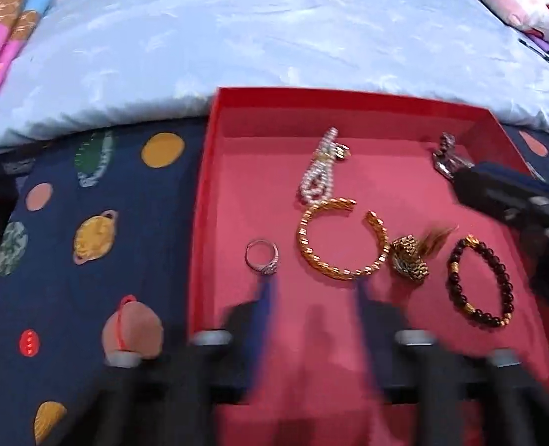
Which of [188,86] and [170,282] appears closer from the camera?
[170,282]

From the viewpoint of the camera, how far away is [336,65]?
0.818 ft

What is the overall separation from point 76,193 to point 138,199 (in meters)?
0.06

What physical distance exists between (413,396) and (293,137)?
8.23 inches

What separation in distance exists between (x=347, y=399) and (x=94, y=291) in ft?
0.54

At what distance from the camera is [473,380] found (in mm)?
59

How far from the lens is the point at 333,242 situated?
0.636 ft

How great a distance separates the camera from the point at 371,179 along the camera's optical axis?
223mm

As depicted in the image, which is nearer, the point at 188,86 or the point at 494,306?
the point at 494,306

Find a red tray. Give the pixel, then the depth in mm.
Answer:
(353, 97), 211 mm

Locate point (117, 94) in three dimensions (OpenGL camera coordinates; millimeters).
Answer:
(-135, 102, -214)

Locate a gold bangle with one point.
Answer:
(343,241)

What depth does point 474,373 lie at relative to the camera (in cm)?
6.1

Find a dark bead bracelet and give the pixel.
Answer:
(479, 280)

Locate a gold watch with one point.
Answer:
(410, 258)

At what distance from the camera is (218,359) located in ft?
0.26

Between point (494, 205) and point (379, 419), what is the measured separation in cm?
12.6

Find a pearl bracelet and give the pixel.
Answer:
(320, 174)

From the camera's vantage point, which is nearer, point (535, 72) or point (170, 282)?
point (170, 282)

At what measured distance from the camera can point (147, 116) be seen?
0.743ft

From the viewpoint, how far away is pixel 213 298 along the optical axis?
6.60 inches

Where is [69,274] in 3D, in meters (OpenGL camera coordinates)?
(-0.143, -0.038, -0.174)

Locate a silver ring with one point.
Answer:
(262, 256)
